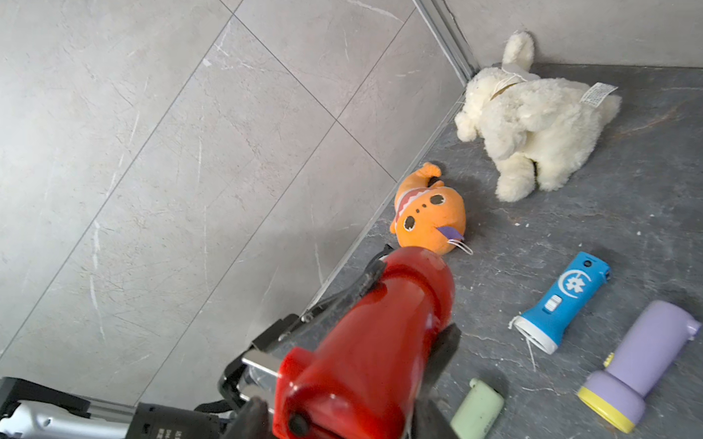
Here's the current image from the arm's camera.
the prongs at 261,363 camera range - 0.148 metres.
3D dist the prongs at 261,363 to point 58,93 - 0.558 metres.
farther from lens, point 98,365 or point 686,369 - Point 98,365.
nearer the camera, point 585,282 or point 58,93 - Point 585,282.
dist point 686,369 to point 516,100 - 0.337 metres.
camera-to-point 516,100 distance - 0.477 metres.
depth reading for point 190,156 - 0.588 metres.
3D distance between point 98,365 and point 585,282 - 0.841 metres.
